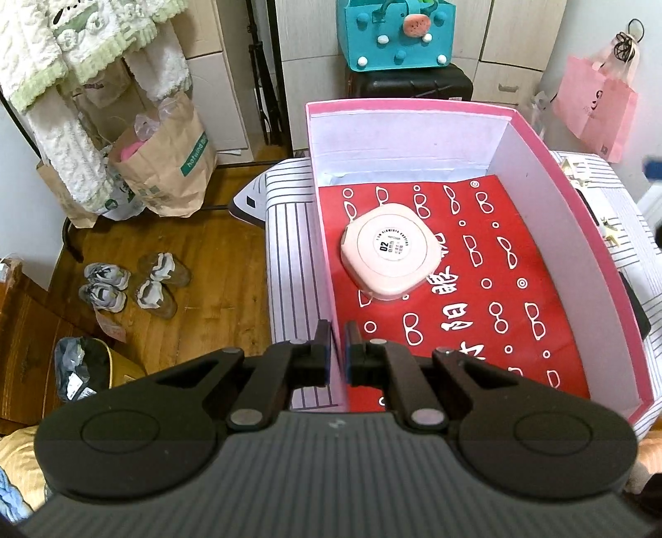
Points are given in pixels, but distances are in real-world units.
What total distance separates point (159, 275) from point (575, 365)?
1.089m

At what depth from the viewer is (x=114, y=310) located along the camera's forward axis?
0.903 meters

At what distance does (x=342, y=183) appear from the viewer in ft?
1.005

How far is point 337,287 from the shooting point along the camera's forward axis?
0.817 ft

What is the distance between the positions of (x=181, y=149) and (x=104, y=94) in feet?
1.425

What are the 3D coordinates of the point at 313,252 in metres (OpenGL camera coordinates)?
(-0.018, 0.004, -0.280)

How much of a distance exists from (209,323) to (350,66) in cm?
85.7

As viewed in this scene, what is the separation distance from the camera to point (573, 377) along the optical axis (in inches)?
7.11

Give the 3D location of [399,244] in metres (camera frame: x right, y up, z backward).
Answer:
(0.053, 0.010, -0.249)

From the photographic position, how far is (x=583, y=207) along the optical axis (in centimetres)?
18.3

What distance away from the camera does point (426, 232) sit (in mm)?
252

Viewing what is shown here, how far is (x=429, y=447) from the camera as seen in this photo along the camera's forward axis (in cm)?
5.0

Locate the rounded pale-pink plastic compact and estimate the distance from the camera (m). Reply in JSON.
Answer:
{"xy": [391, 257], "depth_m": 0.244}

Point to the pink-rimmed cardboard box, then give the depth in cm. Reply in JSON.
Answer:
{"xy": [573, 232], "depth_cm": 20.0}

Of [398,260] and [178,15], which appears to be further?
[178,15]

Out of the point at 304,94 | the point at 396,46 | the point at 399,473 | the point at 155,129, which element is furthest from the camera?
the point at 304,94

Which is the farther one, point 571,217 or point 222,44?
point 222,44

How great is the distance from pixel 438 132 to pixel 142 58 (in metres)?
0.913

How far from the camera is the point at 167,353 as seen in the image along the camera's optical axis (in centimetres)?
85.7
